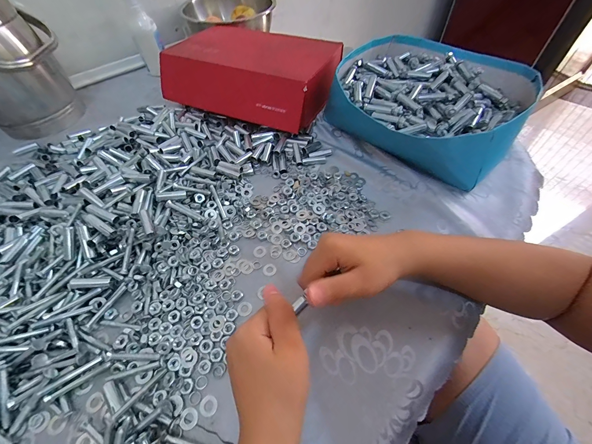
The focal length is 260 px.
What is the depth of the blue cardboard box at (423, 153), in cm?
43.9
